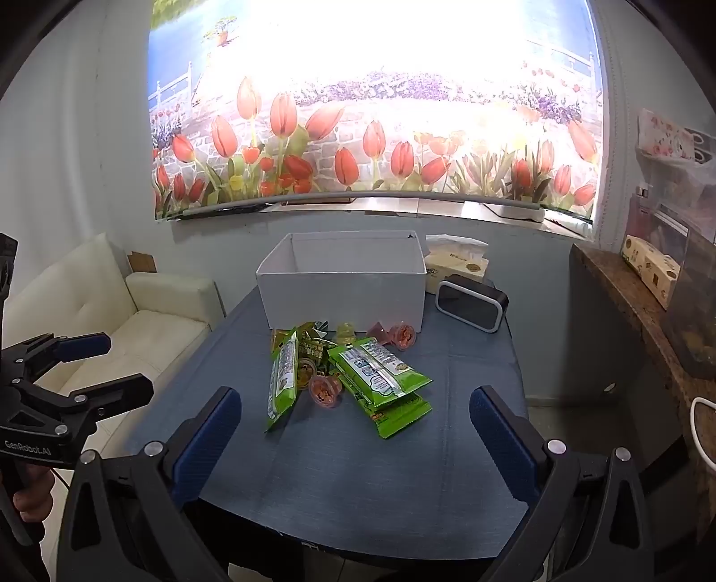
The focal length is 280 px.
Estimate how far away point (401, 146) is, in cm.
58.4
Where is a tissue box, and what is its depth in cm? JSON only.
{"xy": [457, 264], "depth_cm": 52.9}
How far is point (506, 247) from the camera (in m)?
0.653
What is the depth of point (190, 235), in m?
0.903
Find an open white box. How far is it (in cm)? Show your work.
Location: (343, 287)
Edge pixels: (256, 278), (425, 281)
Size in the image = √((425 − 256)² + (281 − 278)²) = 169 px
Physical size ≈ 28.1 cm
Depth = focal length × physical size / size in the image = 280 × 28.1 / 169 = 46.6 cm
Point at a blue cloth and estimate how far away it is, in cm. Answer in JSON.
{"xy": [358, 484], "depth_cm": 26.9}
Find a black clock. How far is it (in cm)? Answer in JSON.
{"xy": [472, 307], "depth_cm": 47.1}
